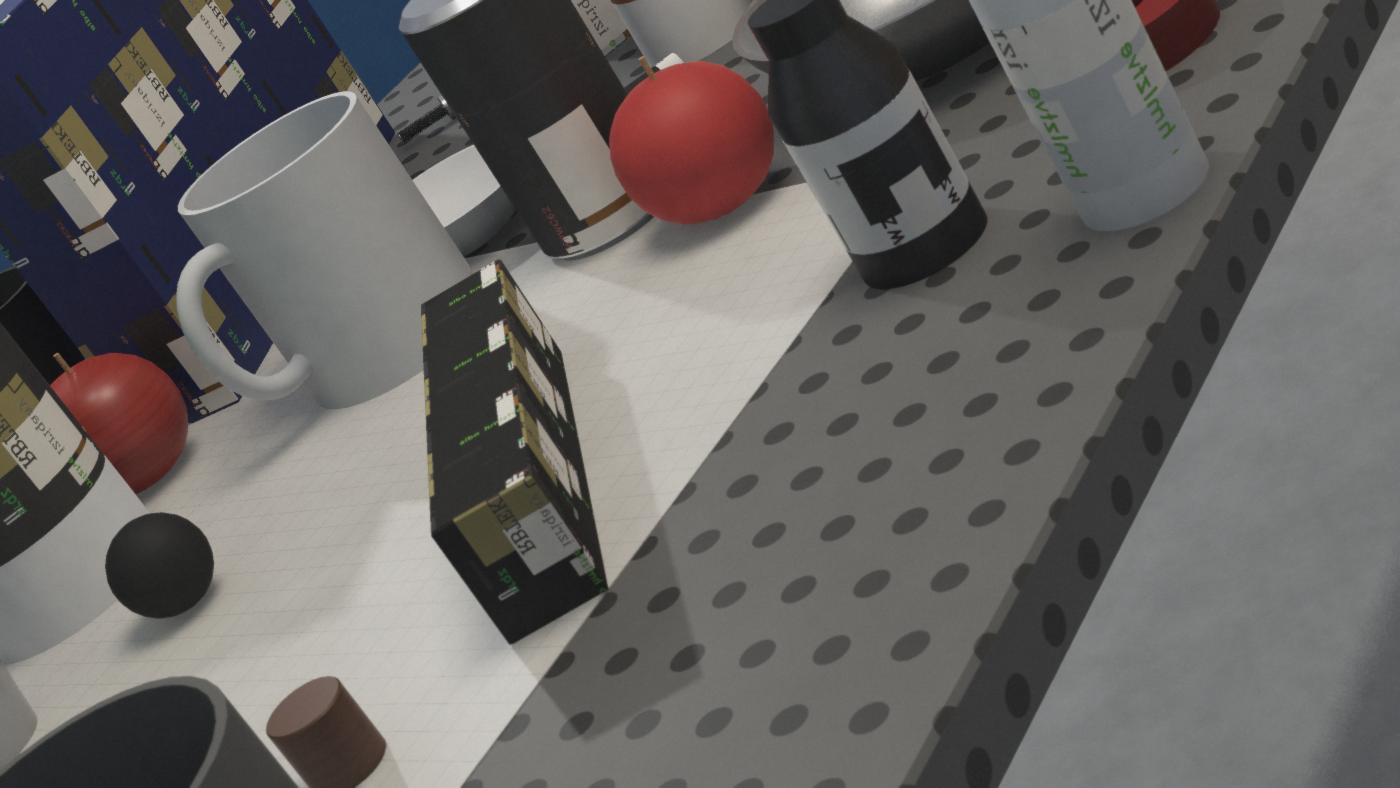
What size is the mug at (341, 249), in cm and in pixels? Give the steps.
Real span ~ 11.4 cm
Opposite edges: (192, 349), (422, 196)
Apparent span = sqrt((422 - 192)**2 + (349 - 196)**2) = 276 px
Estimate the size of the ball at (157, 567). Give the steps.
Real span ~ 3.9 cm
Opposite edges: (126, 607), (192, 523)
Apparent span = sqrt((192 - 126)**2 + (607 - 523)**2) = 107 px
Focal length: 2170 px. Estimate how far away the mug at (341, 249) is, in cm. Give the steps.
Depth = focal length * real span / apparent span = 2170 * 11.4 / 276 = 89.6 cm
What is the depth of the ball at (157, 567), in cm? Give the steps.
Depth = focal length * real span / apparent span = 2170 * 3.9 / 107 = 79.1 cm
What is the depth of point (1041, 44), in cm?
65.3
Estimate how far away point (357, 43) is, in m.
3.683
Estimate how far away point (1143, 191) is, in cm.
67.4
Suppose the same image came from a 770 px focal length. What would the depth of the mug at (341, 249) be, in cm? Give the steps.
Depth = focal length * real span / apparent span = 770 * 11.4 / 276 = 31.8 cm
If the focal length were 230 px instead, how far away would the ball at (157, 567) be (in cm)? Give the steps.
Depth = focal length * real span / apparent span = 230 * 3.9 / 107 = 8.4 cm
